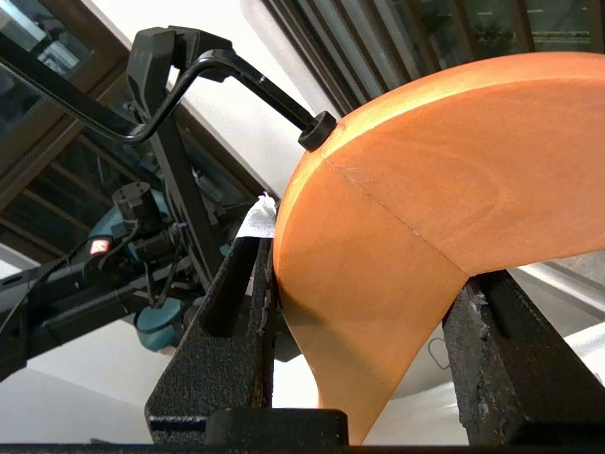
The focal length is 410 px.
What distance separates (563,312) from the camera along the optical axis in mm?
1186

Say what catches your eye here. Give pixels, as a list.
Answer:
- dark clip-like fitting (159, 57)
- wooden hanger (484, 163)
- black metal hook (214, 62)

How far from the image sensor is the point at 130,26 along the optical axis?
127.1 cm

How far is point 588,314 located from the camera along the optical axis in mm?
1135

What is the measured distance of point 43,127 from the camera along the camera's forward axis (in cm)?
130.9
